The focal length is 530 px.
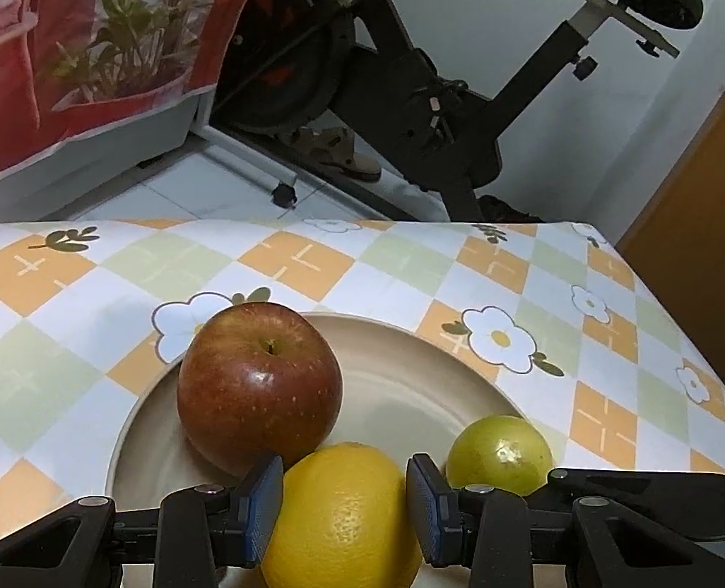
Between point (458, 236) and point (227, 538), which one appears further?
point (458, 236)

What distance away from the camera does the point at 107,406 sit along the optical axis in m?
0.21

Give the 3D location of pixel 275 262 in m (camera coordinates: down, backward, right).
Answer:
(-0.019, -0.313, -0.052)

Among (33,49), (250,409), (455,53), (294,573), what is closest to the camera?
(294,573)

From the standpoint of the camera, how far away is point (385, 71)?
3.507 feet

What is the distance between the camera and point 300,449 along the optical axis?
183mm

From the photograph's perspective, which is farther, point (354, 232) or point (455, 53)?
point (455, 53)

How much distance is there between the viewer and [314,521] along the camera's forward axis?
141 millimetres

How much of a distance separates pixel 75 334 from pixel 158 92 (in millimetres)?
872

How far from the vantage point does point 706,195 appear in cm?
63.8

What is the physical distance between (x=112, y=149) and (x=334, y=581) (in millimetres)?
1014

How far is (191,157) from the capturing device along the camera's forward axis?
1212 millimetres

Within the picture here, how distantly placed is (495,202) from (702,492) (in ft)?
4.10

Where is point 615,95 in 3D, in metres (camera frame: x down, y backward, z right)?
(-0.496, -1.124, 0.617)

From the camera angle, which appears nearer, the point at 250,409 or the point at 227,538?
the point at 227,538

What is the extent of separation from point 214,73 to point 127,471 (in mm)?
1090

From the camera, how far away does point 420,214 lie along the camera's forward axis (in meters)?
1.33

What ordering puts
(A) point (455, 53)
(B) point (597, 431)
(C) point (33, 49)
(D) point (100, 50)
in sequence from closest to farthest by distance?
(B) point (597, 431) < (C) point (33, 49) < (D) point (100, 50) < (A) point (455, 53)

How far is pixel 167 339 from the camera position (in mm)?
245

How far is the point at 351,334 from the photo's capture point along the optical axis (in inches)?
10.06

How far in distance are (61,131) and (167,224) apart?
0.64m

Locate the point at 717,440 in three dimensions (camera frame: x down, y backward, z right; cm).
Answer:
(10.9, -33.9, 28.4)

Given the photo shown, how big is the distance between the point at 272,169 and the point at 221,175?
12.6 cm
